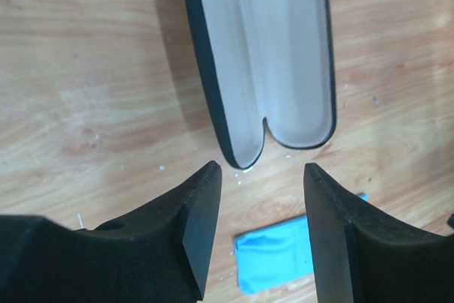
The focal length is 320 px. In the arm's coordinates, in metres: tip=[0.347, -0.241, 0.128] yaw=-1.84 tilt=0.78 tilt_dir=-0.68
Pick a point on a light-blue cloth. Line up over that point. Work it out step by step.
Light-blue cloth: at (273, 248)
Where the gripper would land: (225, 137)
Error right in the image ≈ 0.057 m
Error up in the image ≈ -0.118 m
Image right, in the arm's axes = (cos(yaw), sin(yaw)) = (cos(-1.84), sin(-1.84)) = (-0.266, -0.964)
Image up, in the arm's axes = (-sin(yaw), cos(yaw)) = (0.964, -0.266)
Move = error right × image right + error up × image up = 0.057 × (-0.266, -0.964) + (-0.118) × (0.964, -0.266) = (-0.129, -0.024) m
New position = tip + move = (0.347, -0.241) + (-0.129, -0.024) = (0.218, -0.265) m
Length of the move = √((-0.129)² + (-0.024)²) = 0.131 m
Lined up before the move (within 0.02 m)? 0.131 ≥ 0.02, so no
